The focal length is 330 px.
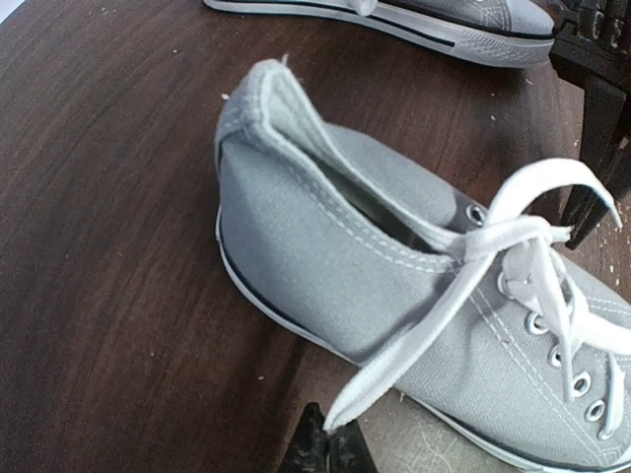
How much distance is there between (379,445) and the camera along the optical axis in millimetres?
115

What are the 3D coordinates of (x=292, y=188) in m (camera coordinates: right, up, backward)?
(-0.008, 0.014, -0.078)

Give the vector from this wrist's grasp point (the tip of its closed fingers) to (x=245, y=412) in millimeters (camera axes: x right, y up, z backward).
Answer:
(-31, -10, -20)

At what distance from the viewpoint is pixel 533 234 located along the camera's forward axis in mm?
81

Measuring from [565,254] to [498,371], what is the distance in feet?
0.353

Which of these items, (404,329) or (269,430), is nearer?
(404,329)

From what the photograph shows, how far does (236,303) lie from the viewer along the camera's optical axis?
12.4cm

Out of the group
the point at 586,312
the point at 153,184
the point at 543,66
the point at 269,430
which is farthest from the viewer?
the point at 543,66

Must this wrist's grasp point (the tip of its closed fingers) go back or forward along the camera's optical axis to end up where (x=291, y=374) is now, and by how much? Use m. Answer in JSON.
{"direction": "forward", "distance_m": 0.026}

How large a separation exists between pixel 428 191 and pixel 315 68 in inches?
4.31

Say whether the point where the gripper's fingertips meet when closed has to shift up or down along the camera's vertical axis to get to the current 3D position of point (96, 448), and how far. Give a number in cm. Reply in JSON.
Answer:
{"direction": "down", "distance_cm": 3.1}

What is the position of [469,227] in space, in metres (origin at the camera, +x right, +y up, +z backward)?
(0.045, 0.006, -0.097)

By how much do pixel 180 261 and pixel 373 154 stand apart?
8.5 centimetres

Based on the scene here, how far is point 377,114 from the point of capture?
6.23 inches

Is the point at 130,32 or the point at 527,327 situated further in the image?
the point at 130,32

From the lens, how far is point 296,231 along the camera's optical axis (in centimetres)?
8.1

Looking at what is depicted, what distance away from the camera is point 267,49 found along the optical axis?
16.4 centimetres

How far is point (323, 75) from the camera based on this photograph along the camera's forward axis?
0.533 feet

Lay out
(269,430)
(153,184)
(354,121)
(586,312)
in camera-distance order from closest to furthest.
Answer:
(586,312) < (269,430) < (153,184) < (354,121)

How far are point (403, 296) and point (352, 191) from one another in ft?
0.100

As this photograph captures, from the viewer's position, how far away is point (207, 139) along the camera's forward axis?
143mm

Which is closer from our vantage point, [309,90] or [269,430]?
[269,430]

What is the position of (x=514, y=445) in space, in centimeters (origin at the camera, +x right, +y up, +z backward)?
(7.0, -7.3, -9.3)

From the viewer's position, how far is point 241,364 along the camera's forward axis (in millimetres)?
118

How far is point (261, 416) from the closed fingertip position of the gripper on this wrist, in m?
0.034

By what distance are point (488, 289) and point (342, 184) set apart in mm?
52

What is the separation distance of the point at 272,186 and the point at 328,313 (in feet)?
0.117
